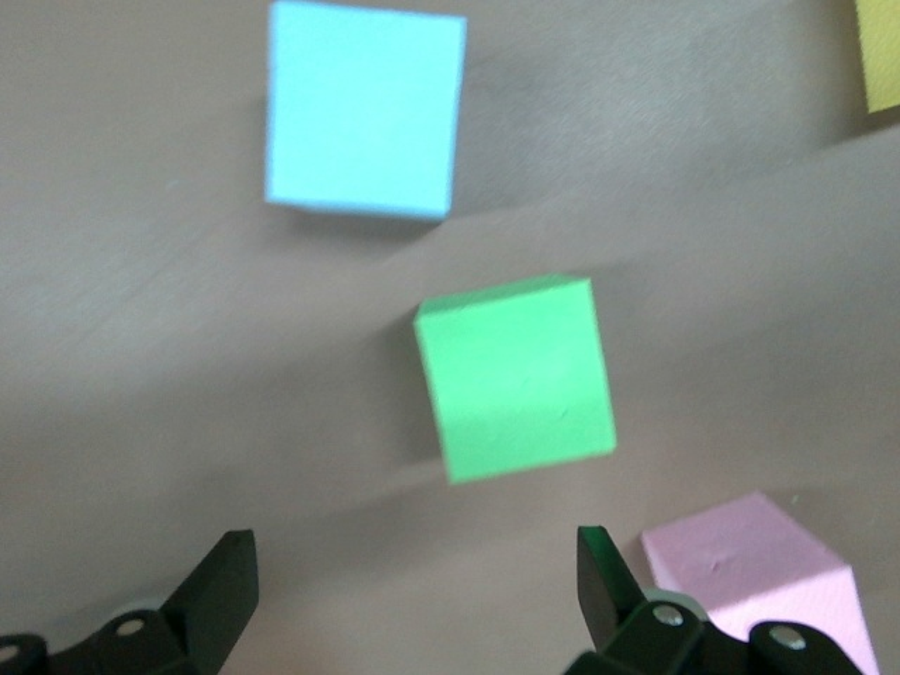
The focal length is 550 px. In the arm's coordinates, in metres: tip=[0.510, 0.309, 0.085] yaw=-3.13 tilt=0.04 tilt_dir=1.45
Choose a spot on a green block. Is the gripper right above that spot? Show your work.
Green block: pixel (511, 352)
Going straight down, the gripper lands at: (429, 438)
Gap right in the image ≈ 0.032 m
Gap up in the image ≈ 0.051 m
Image right, in the arm's axes = (cos(yaw), sin(yaw)) = (cos(-3.13), sin(-3.13)) = (-1.000, -0.012)
Image up, in the arm's axes = (-sin(yaw), cos(yaw)) = (0.012, -1.000)
Move = gap right * image right + gap up * image up = 0.032 * (-1.000, -0.012) + 0.051 * (0.012, -1.000) = (-0.031, -0.051) m
Target = tip + move = (0.510, 0.309) + (-0.031, -0.051) = (0.479, 0.258) m
Distance to move = sqrt((-0.031)^2 + (-0.051)^2) = 0.060 m
Lined up (within 0.02 m)? 0.060 >= 0.02, so no
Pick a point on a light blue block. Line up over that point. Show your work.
Light blue block: pixel (363, 80)
Going straight down, the gripper lands at: (429, 438)
Gap right in the image ≈ -0.016 m
Gap up in the image ≈ 0.138 m
Image right, in the arm's axes = (cos(yaw), sin(yaw)) = (cos(-3.13), sin(-3.13)) = (-1.000, -0.012)
Image up, in the arm's axes = (-sin(yaw), cos(yaw)) = (0.012, -1.000)
Move = gap right * image right + gap up * image up = -0.016 * (-1.000, -0.012) + 0.138 * (0.012, -1.000) = (0.018, -0.138) m
Target = tip + move = (0.510, 0.309) + (0.018, -0.138) = (0.528, 0.171) m
Distance to move = sqrt(0.018^2 + (-0.138)^2) = 0.139 m
Lined up already (within 0.02 m)? 0.139 >= 0.02, so no
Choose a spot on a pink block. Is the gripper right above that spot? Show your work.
Pink block: pixel (738, 556)
Going straight down, the gripper lands at: (429, 438)
Gap right in the image ≈ 0.132 m
Gap up in the image ≈ -0.044 m
Image right, in the arm's axes = (cos(yaw), sin(yaw)) = (cos(-3.13), sin(-3.13)) = (-1.000, -0.012)
Image up, in the arm's axes = (-sin(yaw), cos(yaw)) = (0.012, -1.000)
Move = gap right * image right + gap up * image up = 0.132 * (-1.000, -0.012) + (-0.044) * (0.012, -1.000) = (-0.133, 0.042) m
Target = tip + move = (0.510, 0.309) + (-0.133, 0.042) = (0.377, 0.351) m
Distance to move = sqrt((-0.133)^2 + 0.042^2) = 0.139 m
Lined up (within 0.02 m)? 0.139 >= 0.02, so no
